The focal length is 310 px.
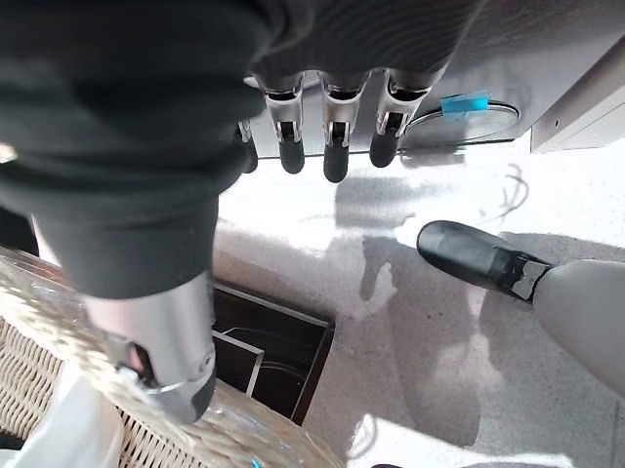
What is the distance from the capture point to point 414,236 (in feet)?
1.599

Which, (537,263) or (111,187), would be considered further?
(537,263)

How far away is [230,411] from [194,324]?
0.212ft

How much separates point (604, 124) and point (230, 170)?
16.31 inches

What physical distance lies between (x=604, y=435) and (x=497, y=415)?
0.432 ft

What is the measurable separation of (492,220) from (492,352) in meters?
0.192

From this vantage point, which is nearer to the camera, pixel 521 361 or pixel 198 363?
pixel 198 363

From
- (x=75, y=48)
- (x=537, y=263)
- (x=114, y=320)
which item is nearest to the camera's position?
(x=75, y=48)

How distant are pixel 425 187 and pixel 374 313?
0.214 m

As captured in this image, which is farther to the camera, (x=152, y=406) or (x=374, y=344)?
(x=374, y=344)

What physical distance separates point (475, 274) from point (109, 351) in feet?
1.540

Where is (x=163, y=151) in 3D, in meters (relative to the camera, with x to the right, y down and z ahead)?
(-0.021, -0.015, 0.049)

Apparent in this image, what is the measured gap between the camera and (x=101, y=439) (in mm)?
181

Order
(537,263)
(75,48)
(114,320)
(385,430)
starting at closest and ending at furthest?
1. (75,48)
2. (114,320)
3. (537,263)
4. (385,430)

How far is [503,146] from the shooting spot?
1.480 ft

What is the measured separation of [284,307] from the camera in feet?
1.586

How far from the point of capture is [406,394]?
47.8 centimetres

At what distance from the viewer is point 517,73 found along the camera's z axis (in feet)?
0.766

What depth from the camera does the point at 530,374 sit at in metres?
0.435

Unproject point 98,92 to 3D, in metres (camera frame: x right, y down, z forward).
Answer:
(-0.027, -0.021, 0.041)

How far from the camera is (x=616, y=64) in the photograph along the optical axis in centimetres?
22.4

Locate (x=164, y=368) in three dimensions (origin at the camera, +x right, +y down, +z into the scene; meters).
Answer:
(-0.031, 0.027, 0.071)

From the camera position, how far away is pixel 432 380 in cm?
47.0
